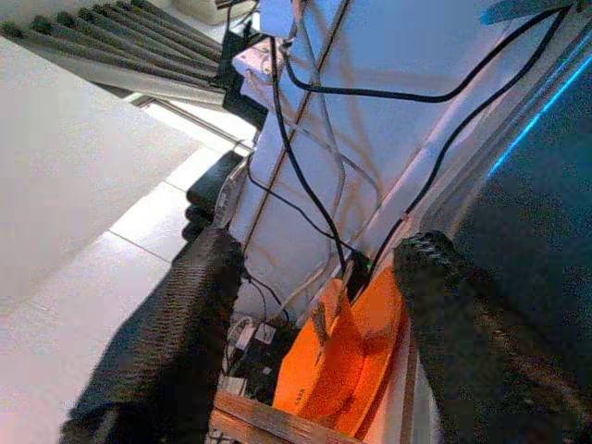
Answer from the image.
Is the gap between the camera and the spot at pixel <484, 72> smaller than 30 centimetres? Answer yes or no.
no
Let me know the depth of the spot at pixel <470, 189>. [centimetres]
37 centimetres
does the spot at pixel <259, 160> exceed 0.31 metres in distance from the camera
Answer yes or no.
yes
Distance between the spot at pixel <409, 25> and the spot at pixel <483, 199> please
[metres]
0.20 metres
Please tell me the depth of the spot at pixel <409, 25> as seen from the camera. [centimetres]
38 centimetres
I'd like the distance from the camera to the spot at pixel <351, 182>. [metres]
0.52 metres
